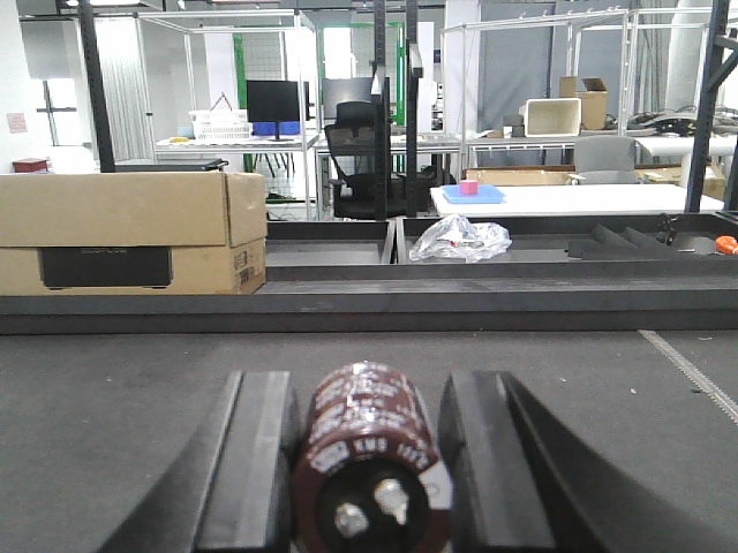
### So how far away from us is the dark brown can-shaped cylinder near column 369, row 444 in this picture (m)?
0.094 meters

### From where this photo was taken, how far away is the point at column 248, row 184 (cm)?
107.5 centimeters

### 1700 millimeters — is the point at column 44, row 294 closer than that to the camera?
yes

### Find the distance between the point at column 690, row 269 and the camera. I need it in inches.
46.1 inches

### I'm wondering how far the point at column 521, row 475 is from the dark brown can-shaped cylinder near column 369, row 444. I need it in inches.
1.0 inches

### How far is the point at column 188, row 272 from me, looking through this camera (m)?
1.004 meters

